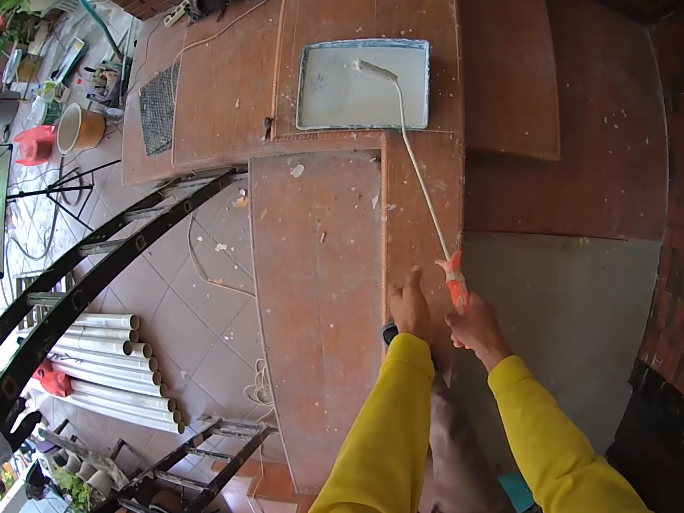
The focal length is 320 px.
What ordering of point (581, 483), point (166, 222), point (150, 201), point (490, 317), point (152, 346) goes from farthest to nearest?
1. point (152, 346)
2. point (150, 201)
3. point (166, 222)
4. point (490, 317)
5. point (581, 483)

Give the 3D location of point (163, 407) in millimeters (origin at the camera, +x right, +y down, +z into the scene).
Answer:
(-1185, 909, 1670)

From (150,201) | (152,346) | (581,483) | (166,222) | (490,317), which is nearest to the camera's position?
(581,483)

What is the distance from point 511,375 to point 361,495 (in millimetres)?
259

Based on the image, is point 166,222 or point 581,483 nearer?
point 581,483

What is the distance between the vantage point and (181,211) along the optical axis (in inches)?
38.60

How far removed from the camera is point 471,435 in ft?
1.77

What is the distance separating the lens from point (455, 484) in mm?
446

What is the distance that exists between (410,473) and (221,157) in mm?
1164

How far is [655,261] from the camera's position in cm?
108.8

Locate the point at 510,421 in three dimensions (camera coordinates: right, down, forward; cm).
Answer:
(22.3, 22.1, 34.9)

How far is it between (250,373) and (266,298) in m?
0.59

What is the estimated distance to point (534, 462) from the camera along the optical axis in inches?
11.33

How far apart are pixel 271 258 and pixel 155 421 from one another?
154.1 cm

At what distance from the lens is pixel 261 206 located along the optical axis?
1.19 m

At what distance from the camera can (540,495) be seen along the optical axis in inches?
9.95

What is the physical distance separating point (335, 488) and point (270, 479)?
1892mm

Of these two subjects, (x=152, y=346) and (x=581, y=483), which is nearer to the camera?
(x=581, y=483)

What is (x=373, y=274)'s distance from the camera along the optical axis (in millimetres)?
1208

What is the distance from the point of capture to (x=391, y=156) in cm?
87.4

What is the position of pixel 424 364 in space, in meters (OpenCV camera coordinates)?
(0.106, 0.141, 0.394)

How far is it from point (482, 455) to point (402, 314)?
13.63 inches
